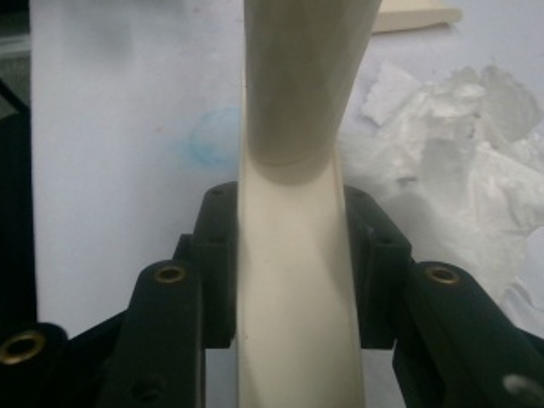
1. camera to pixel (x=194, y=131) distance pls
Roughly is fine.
21 centimetres
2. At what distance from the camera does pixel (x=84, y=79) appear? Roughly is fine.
22 centimetres
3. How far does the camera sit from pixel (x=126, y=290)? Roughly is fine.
17 centimetres
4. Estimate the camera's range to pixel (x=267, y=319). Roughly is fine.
8 centimetres
